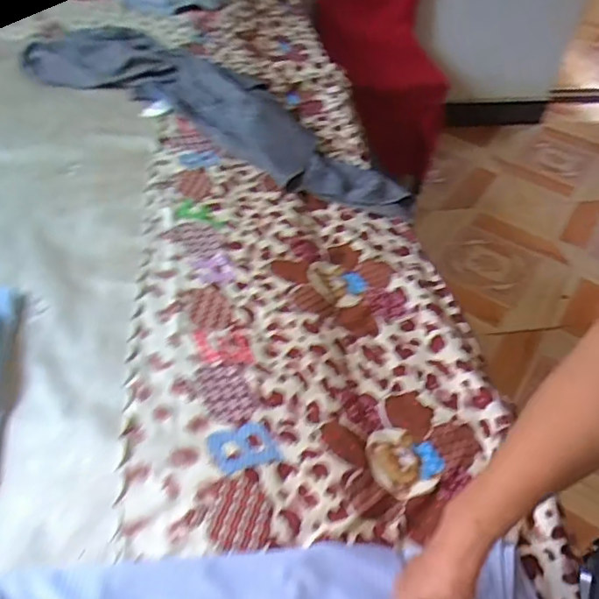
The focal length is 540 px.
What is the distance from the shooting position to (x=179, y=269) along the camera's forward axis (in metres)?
0.792

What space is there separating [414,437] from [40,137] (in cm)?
78.8

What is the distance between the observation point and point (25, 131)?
914 mm

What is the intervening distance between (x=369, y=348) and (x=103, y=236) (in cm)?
43.9

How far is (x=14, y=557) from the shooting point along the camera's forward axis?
1.738 ft

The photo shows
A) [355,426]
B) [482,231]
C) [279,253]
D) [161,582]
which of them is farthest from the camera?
[482,231]

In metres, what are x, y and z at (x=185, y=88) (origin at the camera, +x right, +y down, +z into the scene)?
(-0.229, -0.423, 1.073)

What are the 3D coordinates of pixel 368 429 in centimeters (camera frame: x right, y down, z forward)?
(8.5, 16.0, 65.9)

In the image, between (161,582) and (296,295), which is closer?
(161,582)

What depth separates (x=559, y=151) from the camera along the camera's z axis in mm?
2310

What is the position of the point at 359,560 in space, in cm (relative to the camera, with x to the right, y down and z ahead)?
(5.8, 25.2, 51.8)

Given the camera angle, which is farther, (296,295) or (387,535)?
(296,295)

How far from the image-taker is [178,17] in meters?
1.305

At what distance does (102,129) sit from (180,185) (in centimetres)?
24.4

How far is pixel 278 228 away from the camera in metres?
0.866

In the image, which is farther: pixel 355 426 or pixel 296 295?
pixel 296 295

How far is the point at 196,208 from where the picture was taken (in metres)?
0.869

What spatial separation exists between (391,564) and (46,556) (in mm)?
338

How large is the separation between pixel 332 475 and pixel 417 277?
356mm

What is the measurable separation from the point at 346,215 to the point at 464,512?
0.592 metres

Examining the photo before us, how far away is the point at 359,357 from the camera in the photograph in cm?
72.4

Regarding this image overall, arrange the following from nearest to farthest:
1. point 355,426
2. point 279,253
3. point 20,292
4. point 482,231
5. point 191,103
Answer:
point 355,426 < point 20,292 < point 279,253 < point 191,103 < point 482,231

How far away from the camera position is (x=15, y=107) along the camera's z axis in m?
0.908
